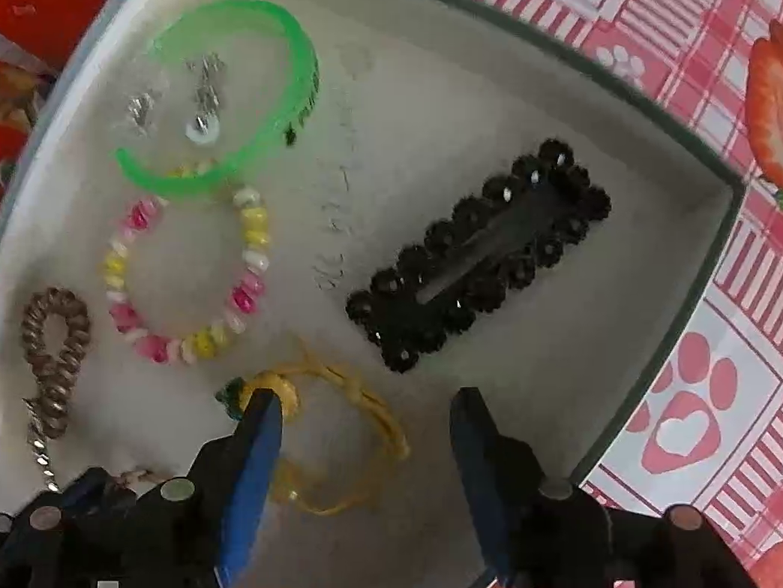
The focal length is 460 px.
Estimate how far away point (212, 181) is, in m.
0.128
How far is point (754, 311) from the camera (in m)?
0.111
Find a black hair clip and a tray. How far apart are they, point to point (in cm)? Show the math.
Black hair clip: at (507, 232), depth ≈ 12.2 cm
Tray: at (436, 90), depth ≈ 13.2 cm
Gap across the image ≈ 4.8 cm
Depth gap = 13.2 - 12.2 = 1.0 cm
Straight-line distance = √(gap across the image² + depth gap²) = √(4.8² + 1.0²) = 4.9 cm
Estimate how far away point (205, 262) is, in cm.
14.9
